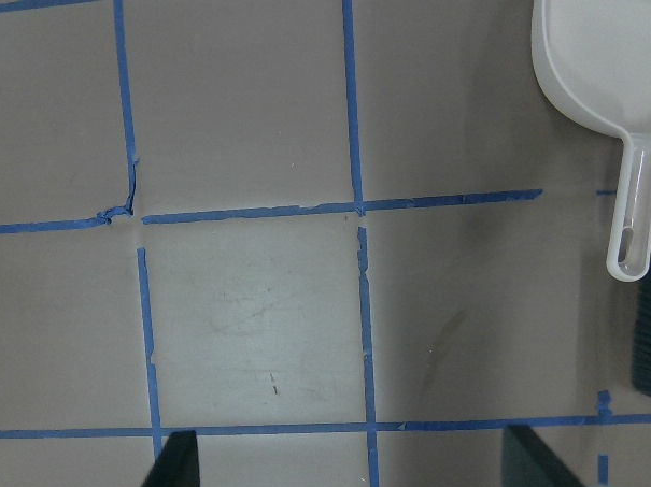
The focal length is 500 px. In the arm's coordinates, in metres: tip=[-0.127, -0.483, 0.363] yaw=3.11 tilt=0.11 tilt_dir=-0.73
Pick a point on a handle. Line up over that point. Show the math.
Handle: at (631, 231)
Spot straight below the gripper: (353, 297)
Offset right in the image: about 0.239 m
Offset up in the image: about 0.066 m
Image right, in the arm's axes = (cos(yaw), sin(yaw)) = (cos(3.11), sin(3.11)) = (-1.000, 0.032)
Image up, in the arm's axes = (-sin(yaw), cos(yaw)) = (-0.032, -1.000)
Move = offset right * image right + offset up * image up = 0.239 * (-1.000, 0.032) + 0.066 * (-0.032, -1.000) = (-0.241, -0.058) m
Target = tip + move = (-0.127, -0.483) + (-0.241, -0.058) = (-0.368, -0.541) m
Length of the move = sqrt((-0.241)^2 + (-0.058)^2) = 0.248 m
Already lined up (within 0.02 m)? 0.248 >= 0.02, so no
